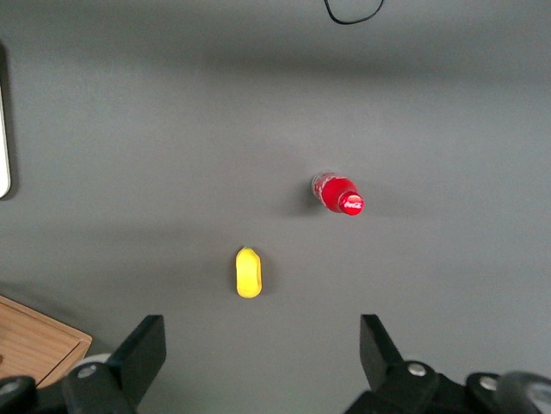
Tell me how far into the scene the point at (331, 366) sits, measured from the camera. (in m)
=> around 0.666 m
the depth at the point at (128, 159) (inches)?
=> around 22.6 in
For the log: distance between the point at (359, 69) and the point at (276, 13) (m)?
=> around 0.159 m
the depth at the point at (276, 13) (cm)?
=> around 54.3 cm
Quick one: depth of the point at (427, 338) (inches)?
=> around 26.3 in
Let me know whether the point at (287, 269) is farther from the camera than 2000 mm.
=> no
